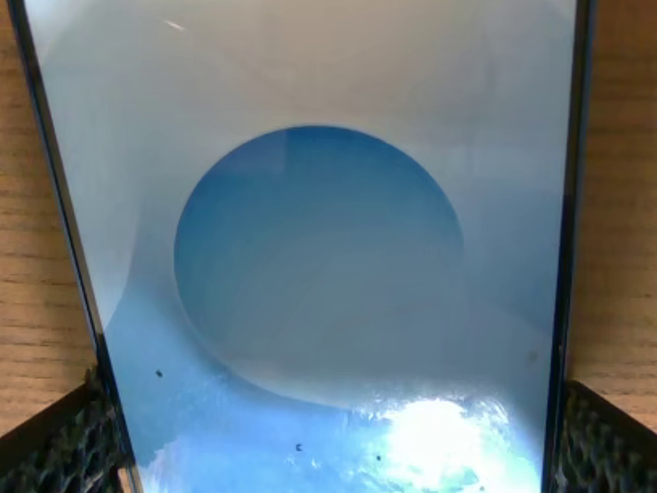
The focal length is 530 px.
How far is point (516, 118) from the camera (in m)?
0.075
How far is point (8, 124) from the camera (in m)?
0.080
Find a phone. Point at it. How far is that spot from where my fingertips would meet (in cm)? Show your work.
Where the fingertips would meet: at (333, 412), depth ≈ 9.5 cm
Phone: at (308, 92), depth ≈ 7.4 cm
Forward = object depth − fingertip depth = 7.4 − 9.5 = -2.1 cm
Right of the fingertips ≈ -0.3 cm
Down from the fingertips ≈ -5.3 cm
Distance = √(forward² + right² + down²) = √((-2.1)² + (-0.3)² + (-5.3)²) = 5.7 cm
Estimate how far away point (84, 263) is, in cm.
8.3
